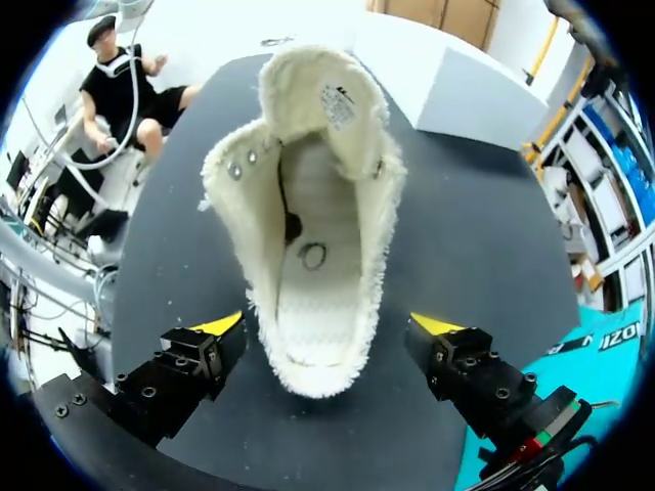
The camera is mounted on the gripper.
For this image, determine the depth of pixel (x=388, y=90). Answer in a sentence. Its depth is about 312 millimeters.
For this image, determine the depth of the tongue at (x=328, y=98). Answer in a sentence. Its depth is about 110 millimeters.
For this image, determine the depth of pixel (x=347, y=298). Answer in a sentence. Its depth is about 154 millimeters.
